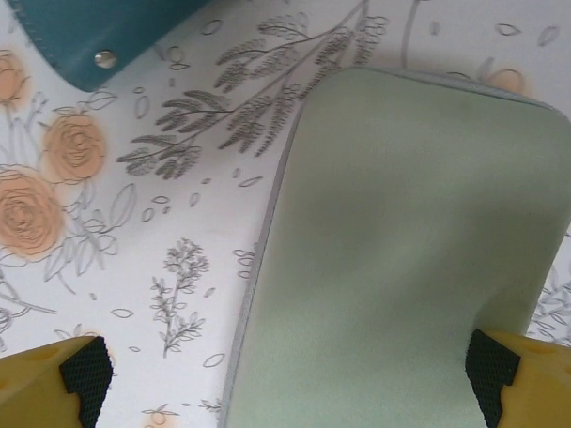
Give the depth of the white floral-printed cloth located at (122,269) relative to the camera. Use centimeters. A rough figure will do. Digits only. 15
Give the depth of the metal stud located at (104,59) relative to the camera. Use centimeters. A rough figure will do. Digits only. 12
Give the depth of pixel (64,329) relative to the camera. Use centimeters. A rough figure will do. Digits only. 17
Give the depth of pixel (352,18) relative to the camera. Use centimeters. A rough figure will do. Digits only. 12
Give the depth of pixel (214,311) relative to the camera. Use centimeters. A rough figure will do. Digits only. 15
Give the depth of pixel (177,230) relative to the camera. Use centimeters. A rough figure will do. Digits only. 15
